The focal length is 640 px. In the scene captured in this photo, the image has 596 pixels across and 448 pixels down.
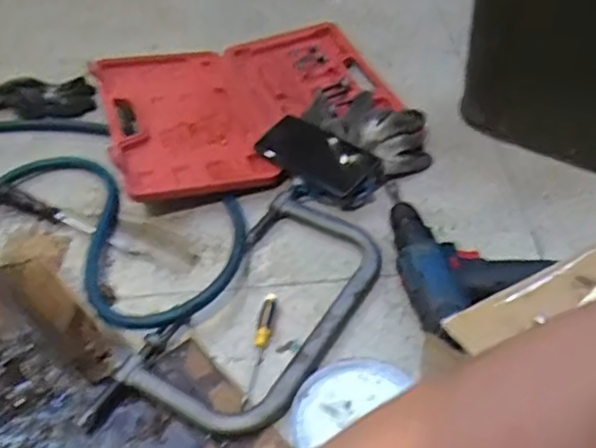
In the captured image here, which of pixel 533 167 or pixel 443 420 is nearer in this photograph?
pixel 443 420

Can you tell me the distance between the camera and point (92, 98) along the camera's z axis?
3.284ft

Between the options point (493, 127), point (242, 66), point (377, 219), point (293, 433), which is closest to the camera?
point (293, 433)

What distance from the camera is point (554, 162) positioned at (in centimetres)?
79.6

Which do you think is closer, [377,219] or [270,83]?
[377,219]

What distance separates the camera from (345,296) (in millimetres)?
652

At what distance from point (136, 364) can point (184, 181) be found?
0.836 feet

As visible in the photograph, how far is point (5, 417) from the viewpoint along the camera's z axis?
620 mm

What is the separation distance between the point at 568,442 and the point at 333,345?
0.455 metres

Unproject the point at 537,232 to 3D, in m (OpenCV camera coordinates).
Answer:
(0.277, 0.009, 0.736)

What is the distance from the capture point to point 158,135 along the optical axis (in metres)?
0.864

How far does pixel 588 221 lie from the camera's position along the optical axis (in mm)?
739

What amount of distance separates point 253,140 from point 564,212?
397 millimetres

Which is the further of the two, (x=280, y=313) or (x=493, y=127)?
(x=493, y=127)

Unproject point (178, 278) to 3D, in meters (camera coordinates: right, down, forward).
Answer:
(-0.137, 0.063, 0.734)

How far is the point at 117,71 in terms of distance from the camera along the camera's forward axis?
92.5 centimetres

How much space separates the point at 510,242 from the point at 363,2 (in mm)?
519

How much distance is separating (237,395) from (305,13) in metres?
0.816

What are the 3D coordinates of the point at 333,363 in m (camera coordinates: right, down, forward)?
(0.035, 0.135, 0.618)

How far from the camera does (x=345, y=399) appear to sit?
1.954 ft

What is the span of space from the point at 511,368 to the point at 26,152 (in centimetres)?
82.3

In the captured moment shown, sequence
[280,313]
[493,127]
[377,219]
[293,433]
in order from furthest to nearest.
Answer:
1. [493,127]
2. [377,219]
3. [280,313]
4. [293,433]

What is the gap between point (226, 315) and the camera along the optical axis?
2.259 feet
